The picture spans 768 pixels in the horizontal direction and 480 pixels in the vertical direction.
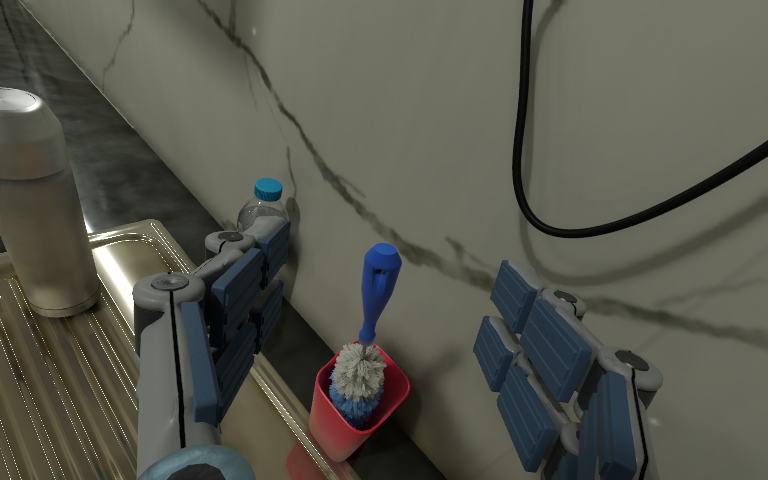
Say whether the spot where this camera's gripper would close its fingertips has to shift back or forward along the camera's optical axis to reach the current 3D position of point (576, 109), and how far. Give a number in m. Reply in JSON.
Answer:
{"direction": "forward", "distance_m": 0.081}

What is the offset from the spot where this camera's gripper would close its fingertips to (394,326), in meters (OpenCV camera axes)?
(0.010, 0.071, 0.257)

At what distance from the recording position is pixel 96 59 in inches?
31.03

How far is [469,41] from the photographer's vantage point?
258 millimetres

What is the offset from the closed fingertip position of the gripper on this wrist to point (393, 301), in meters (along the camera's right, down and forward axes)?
(0.009, 0.041, 0.245)

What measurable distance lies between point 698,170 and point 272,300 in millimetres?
234

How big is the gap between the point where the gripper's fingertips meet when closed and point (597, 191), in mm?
172

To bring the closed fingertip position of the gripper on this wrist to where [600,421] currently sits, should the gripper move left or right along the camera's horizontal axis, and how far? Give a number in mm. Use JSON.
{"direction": "right", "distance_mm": 44}

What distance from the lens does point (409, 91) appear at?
0.30 m

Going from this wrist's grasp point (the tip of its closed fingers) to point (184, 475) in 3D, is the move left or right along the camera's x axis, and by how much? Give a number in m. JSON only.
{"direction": "left", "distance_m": 0.027}

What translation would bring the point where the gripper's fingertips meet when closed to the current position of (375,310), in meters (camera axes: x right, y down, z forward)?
(-0.007, 0.019, 0.080)

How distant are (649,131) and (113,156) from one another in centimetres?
81.7

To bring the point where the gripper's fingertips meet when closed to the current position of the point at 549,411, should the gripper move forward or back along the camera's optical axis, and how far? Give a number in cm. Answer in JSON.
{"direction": "back", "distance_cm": 3.2}

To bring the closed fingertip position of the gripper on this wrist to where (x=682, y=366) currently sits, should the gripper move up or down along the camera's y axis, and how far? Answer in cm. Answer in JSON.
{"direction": "down", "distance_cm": 5.6}

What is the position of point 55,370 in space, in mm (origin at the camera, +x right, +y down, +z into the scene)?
(-354, 141, 386)

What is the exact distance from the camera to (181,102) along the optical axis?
58.2 centimetres

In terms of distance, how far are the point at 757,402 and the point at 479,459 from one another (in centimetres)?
24.5

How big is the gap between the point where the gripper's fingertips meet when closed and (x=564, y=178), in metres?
0.17

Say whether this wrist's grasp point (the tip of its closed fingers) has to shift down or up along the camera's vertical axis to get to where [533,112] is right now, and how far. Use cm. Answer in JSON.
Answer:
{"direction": "up", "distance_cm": 11.3}

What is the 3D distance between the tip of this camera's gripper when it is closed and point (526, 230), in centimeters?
16.7
